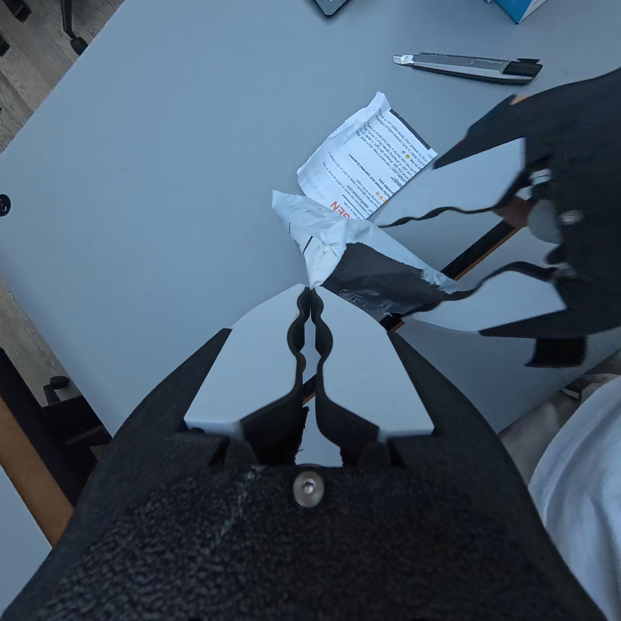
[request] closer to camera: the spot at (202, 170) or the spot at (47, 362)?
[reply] spot at (202, 170)
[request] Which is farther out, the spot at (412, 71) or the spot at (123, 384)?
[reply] spot at (123, 384)
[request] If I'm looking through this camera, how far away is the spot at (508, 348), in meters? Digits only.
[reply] 0.290
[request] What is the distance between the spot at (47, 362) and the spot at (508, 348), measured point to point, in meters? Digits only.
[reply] 1.883
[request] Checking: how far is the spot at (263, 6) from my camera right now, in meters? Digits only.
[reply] 0.337
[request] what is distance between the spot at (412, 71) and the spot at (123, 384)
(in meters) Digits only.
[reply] 0.554
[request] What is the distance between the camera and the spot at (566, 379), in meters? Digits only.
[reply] 0.280
